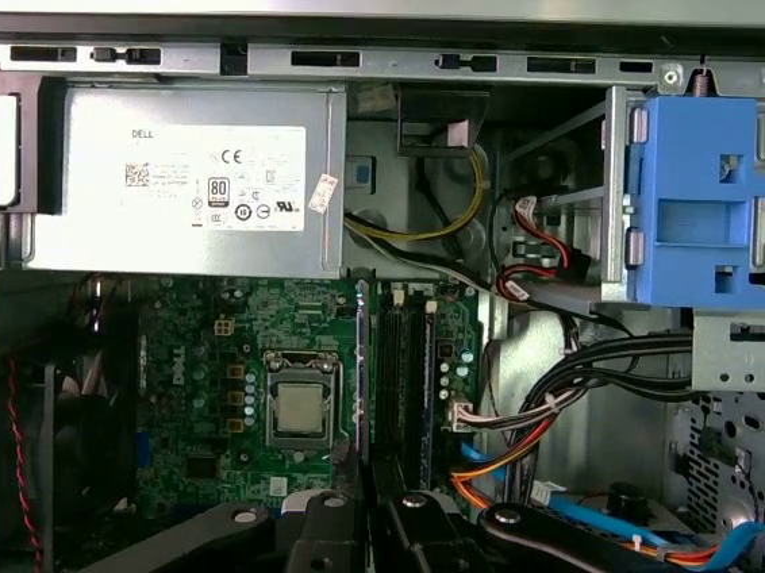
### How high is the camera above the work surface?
8.1 inches.

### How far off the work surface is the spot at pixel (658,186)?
0.0 inches.

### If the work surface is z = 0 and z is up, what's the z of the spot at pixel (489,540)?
4.3 inches.

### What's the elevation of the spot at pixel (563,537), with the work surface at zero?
4.4 inches.

